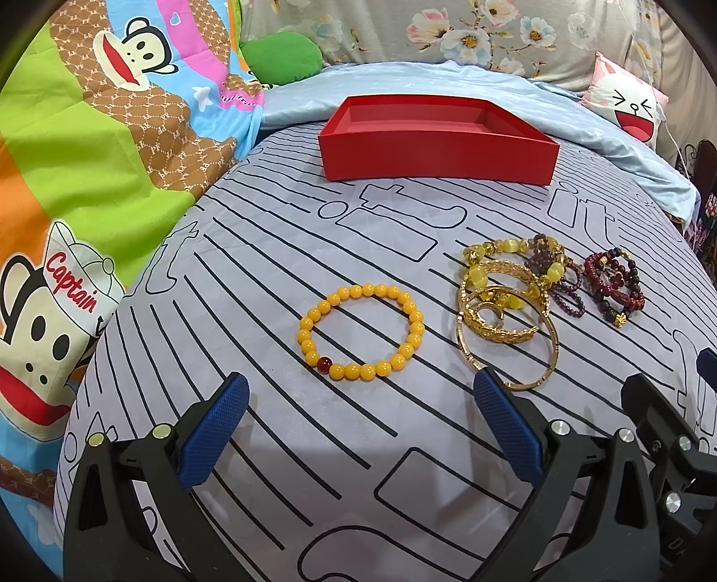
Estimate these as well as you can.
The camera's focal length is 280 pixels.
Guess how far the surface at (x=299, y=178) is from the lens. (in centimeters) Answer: Roughly 27.3 cm.
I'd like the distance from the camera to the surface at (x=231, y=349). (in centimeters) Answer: The surface at (x=231, y=349) sits about 14.5 cm away.
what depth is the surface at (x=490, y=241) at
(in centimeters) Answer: About 17.2 cm.
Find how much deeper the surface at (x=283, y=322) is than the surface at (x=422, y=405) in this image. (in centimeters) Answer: Approximately 3.9 cm.
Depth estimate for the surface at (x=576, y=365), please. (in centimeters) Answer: I'd say 11.4 cm.
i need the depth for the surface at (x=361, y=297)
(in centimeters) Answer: I'd say 16.2 cm.
